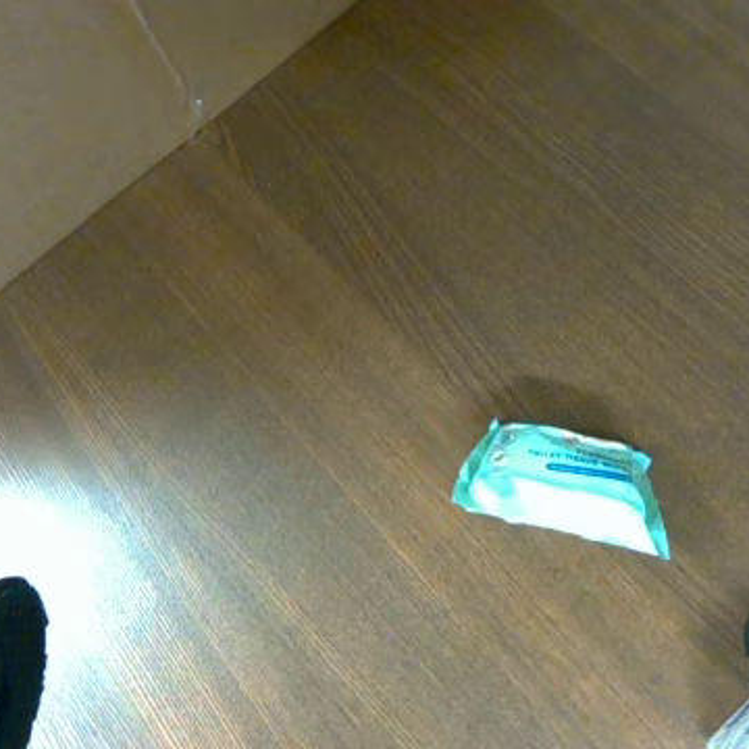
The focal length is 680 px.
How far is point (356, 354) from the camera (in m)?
0.476
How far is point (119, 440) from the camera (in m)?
0.475
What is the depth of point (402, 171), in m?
0.516
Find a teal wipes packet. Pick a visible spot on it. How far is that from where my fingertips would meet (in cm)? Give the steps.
Where the fingertips would meet: pixel (415, 615), depth ≈ 9.5 cm
Teal wipes packet: pixel (556, 479), depth ≈ 39.0 cm
Forward = object depth − fingertip depth = 39.0 − 9.5 = 29.5 cm
Right of the fingertips ≈ 7.9 cm
Down from the fingertips ≈ 2.6 cm
Total distance = √(forward² + right² + down²) = √(29.5² + 7.9² + 2.6²) = 30.6 cm
